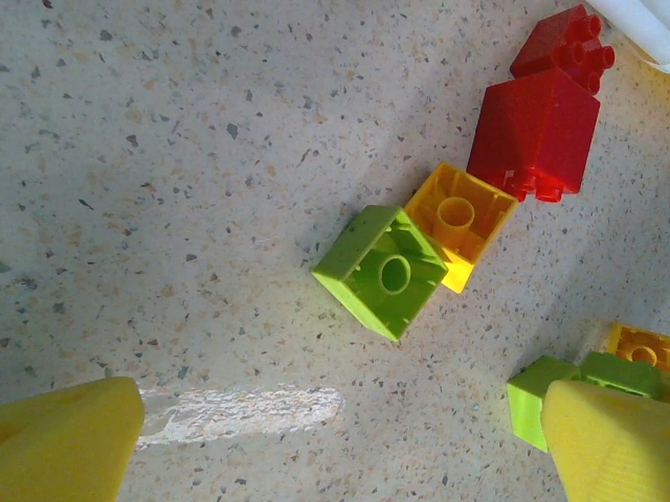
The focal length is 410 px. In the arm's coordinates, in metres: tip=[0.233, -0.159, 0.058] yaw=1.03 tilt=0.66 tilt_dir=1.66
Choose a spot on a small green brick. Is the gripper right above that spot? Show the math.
Small green brick: pixel (527, 389)
Where the gripper would land: (263, 341)
Error right in the picture ≈ 0.127 m
Error up in the picture ≈ -0.041 m
Picture right, in the arm's axes = (cos(yaw), sin(yaw)) = (cos(1.03), sin(1.03)) = (0.515, 0.857)
Picture up, in the arm's axes = (-sin(yaw), cos(yaw)) = (-0.857, 0.515)
Move = error right × picture right + error up × picture up = 0.127 × (0.515, 0.857) + (-0.041) × (-0.857, 0.515) = (0.101, 0.088) m
Goal = tip + move = (0.233, -0.159) + (0.101, 0.088) = (0.334, -0.071) m
Length of the move = √(0.101² + 0.088²) = 0.134 m
Lined up (within 0.02 m)? 0.134 ≥ 0.02, so no
